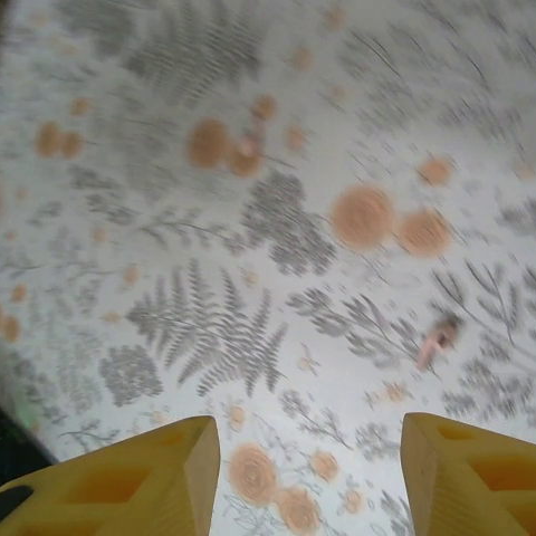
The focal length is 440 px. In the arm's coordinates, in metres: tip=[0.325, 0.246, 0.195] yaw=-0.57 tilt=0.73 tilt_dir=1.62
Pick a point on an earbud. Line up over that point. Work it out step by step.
Earbud: pixel (436, 341)
Where the gripper would land: (451, 364)
Gap right in the picture ~ -0.008 m
Gap up in the picture ~ 0.014 m
Picture right, in the arm's axes = (cos(yaw), sin(yaw)) = (cos(-0.57), sin(-0.57)) = (0.842, -0.540)
Picture up, in the arm's axes = (-sin(yaw), cos(yaw)) = (0.540, 0.842)
Move = gap right * picture right + gap up * picture up = -0.008 * (0.842, -0.540) + 0.014 * (0.540, 0.842) = (0.001, 0.016) m
Target = tip + move = (0.325, 0.246) + (0.001, 0.016) = (0.326, 0.262) m
Distance to move = sqrt(0.001**2 + 0.016**2) = 0.016 m
Lined up before moving (within 0.02 m)? 0.016 < 0.02, so yes
